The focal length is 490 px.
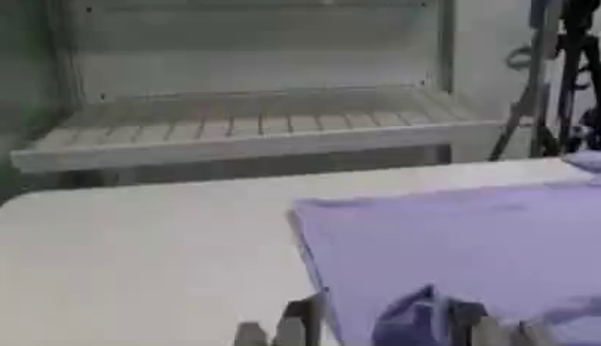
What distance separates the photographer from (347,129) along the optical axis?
38.05 inches

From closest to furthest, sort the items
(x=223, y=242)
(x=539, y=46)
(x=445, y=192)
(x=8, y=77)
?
(x=223, y=242)
(x=445, y=192)
(x=539, y=46)
(x=8, y=77)

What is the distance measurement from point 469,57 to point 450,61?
5.2 centimetres

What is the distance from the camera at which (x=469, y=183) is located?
50.5cm

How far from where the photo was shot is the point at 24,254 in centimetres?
41.1

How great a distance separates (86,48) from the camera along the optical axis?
1.195m

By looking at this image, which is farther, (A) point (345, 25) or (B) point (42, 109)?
(A) point (345, 25)

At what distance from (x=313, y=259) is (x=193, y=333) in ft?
0.355

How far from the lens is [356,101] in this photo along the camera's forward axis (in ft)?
3.835

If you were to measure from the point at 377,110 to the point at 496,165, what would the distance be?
1.837 feet

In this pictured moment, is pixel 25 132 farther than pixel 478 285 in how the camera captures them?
Yes

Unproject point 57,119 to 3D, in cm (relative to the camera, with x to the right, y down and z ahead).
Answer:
(-51.5, -11.3, 111.2)

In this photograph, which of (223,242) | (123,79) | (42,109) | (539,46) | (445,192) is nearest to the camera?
(223,242)

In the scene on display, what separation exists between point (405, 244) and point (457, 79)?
0.989 metres

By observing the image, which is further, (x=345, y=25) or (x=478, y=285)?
(x=345, y=25)

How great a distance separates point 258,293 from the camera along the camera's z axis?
338mm

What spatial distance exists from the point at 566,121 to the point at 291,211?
0.855m

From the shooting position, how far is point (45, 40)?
3.713 ft

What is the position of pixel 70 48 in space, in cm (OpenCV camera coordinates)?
(-51.8, -28.2, 118.7)

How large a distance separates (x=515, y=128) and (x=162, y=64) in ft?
2.693

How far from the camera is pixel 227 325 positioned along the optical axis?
307 millimetres

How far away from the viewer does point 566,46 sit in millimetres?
1061

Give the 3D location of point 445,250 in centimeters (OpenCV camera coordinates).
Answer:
(11.6, 6.1, 37.6)
